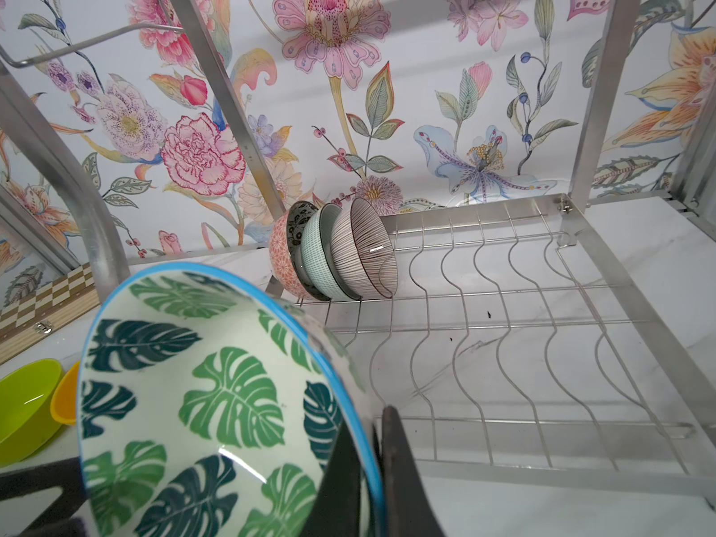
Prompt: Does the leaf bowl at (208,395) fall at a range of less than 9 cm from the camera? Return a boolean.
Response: False

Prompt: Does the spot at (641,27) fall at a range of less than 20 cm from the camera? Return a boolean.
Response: False

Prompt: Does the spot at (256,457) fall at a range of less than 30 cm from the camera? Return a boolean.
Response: True

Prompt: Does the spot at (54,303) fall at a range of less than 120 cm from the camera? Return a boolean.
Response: True

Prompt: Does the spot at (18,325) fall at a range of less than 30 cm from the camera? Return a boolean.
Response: False

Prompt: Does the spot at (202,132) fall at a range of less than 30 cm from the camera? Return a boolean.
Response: False

